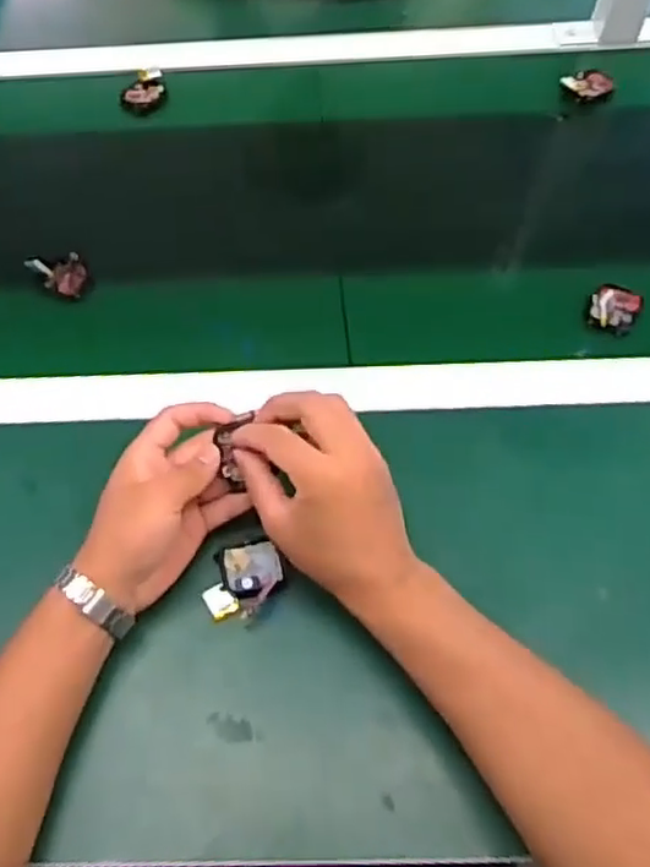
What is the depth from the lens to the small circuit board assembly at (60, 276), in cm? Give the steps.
Opposite edges: (23, 265), (87, 265)
Physical size across the line of sight ≈ 5.4 cm
Apparent size = 87 - 23 = 64 px
Focal length ≈ 790 px
Distance from the camera = focal length × physical size / apparent size = 790 × 5.4 / 64 = 66.7 cm
